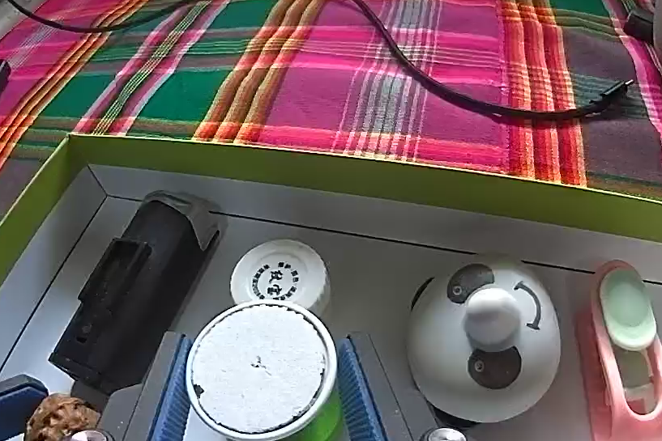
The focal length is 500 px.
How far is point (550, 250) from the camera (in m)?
0.12
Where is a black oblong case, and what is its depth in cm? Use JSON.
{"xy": [136, 294], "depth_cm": 14.0}
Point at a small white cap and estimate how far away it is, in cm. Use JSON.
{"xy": [279, 278], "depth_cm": 13.3}
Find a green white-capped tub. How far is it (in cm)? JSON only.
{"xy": [266, 381], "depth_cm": 10.3}
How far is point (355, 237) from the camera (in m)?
0.16
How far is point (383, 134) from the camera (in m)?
0.18
